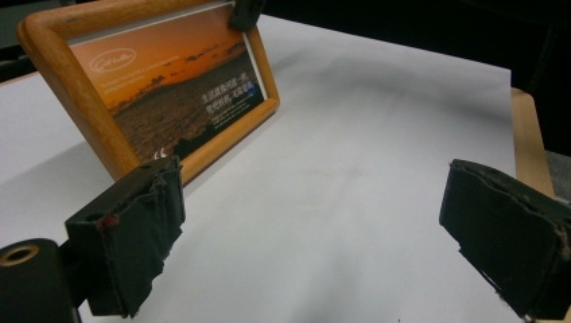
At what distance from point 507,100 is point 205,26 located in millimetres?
366

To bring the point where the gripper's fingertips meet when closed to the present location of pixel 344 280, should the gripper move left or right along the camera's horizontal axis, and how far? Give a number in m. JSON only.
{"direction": "right", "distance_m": 0.025}

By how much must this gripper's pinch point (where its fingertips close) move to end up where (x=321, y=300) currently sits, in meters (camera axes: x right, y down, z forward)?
(0.010, 0.070, 0.049)

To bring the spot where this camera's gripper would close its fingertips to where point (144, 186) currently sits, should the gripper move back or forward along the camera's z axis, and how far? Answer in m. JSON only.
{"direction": "back", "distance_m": 0.040}

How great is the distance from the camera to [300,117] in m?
0.303

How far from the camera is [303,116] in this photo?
306 mm

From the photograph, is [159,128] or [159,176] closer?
[159,176]

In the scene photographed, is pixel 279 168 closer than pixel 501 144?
Yes

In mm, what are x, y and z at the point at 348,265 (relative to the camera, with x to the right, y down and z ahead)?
(38, 64, 180)

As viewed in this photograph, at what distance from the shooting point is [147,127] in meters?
0.194

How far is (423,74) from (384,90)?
3.51 inches

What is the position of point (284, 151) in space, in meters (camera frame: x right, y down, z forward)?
(-0.001, -0.009, 0.261)

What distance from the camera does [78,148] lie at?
24.5 centimetres

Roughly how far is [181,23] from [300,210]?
0.164 metres

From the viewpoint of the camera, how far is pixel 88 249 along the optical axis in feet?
0.196

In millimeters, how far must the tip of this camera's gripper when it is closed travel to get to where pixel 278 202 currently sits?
105

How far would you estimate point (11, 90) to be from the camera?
310 mm

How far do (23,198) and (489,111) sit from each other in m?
0.452

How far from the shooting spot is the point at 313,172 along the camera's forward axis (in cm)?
24.2

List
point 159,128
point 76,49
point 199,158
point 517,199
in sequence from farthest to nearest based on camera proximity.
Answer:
point 199,158, point 159,128, point 76,49, point 517,199

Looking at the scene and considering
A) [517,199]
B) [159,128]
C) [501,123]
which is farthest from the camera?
[501,123]

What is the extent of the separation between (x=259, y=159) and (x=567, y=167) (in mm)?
1506

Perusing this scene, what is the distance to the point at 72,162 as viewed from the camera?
233 millimetres

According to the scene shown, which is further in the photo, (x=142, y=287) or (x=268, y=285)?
(x=268, y=285)

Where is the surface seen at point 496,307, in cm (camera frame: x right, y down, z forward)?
(12.0, 8.3, 16.5)

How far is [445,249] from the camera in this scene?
19.3cm

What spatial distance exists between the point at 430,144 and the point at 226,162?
0.193 metres
